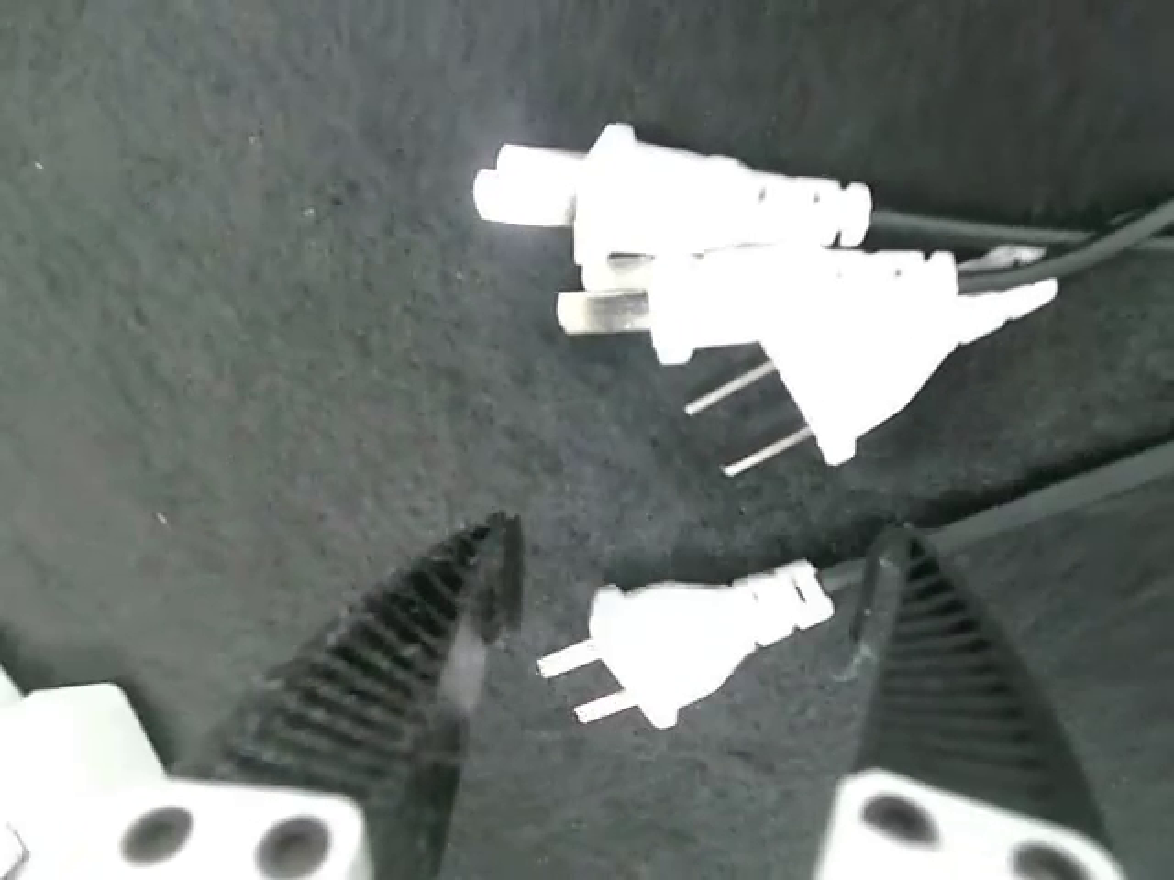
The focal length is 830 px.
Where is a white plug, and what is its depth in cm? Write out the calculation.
Location: (633, 197)
Edges: (476, 203), (826, 179)
Size in pixels = sqrt((826 - 476)^2 + (203 - 179)^2) = 351 px
Physical size ≈ 5.0 cm
Distance from the camera = focal length * physical size / size in pixels = 830 * 5.0 / 351 = 11.8 cm
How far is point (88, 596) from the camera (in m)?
0.197
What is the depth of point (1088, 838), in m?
0.074
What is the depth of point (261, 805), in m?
0.076
